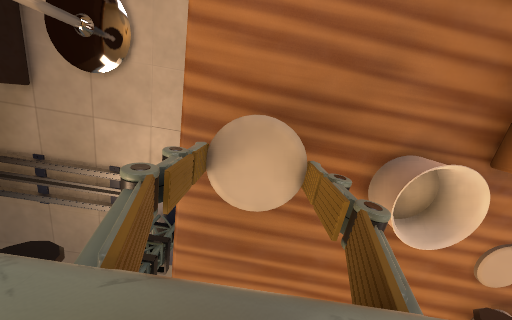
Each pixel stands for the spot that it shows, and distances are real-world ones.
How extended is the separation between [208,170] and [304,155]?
0.104 m

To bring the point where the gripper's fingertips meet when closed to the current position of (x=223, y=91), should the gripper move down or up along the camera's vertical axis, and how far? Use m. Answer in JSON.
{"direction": "up", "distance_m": 0.097}

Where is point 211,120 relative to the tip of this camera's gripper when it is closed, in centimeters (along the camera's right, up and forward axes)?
(-5.8, 6.3, 5.4)

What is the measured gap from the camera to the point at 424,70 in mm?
236

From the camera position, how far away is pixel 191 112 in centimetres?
25.1

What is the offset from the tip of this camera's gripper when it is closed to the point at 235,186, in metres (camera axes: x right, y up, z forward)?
(-0.023, -0.018, 0.017)

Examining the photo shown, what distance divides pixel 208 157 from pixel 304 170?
0.104m

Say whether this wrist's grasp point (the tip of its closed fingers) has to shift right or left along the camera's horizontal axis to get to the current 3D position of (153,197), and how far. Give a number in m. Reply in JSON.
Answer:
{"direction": "left", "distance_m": 0.061}

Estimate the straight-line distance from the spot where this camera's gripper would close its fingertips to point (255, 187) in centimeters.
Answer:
2.5

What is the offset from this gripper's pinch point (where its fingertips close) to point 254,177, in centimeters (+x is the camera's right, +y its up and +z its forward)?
(-0.2, -0.7, 1.4)

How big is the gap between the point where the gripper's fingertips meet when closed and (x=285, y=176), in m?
0.035

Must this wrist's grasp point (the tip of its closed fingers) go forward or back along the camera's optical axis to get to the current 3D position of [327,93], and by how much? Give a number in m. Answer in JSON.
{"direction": "forward", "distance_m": 0.044}

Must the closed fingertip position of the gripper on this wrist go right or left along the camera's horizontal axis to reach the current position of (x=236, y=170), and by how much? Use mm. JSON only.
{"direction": "left", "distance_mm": 21}

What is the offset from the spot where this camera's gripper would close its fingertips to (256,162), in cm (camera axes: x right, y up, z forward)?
(0.0, 0.9, 0.9)

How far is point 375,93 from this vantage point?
0.798 feet

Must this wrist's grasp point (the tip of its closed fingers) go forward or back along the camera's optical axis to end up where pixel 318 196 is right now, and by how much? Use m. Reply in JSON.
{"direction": "back", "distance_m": 0.030}

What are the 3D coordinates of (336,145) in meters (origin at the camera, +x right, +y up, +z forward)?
(0.107, 0.019, 0.262)

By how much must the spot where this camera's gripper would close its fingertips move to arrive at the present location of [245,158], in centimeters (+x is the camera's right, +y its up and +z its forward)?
(-1.1, 1.3, 0.8)

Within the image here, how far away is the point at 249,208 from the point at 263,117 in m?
0.103

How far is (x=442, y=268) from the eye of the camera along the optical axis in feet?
1.035
